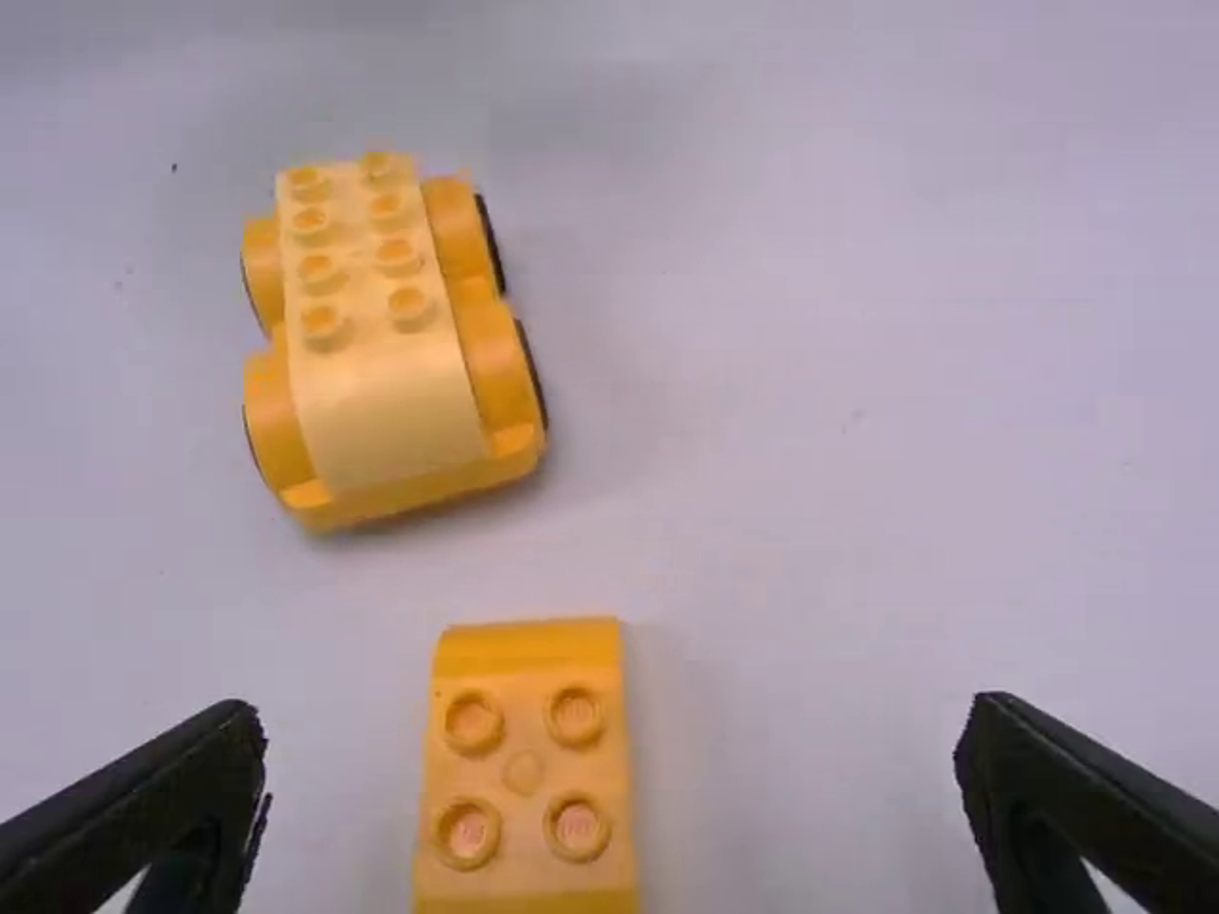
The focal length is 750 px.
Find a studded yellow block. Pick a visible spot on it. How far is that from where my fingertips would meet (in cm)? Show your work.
Where the fingertips would meet: at (617, 739), depth: about 9.5 cm
Studded yellow block: at (526, 781), depth: about 11.3 cm
Ahead = object depth - fingertip depth = 11.3 - 9.5 = 1.8 cm
Right of the fingertips: about -1.4 cm
Down from the fingertips: about 1.3 cm
Distance = sqrt(ahead^2 + right^2 + down^2) = sqrt(1.8^2 + (-1.4)^2 + 1.3^2) = 2.6 cm
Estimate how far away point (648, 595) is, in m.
0.156
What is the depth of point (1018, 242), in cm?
21.6
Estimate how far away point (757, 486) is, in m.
0.170
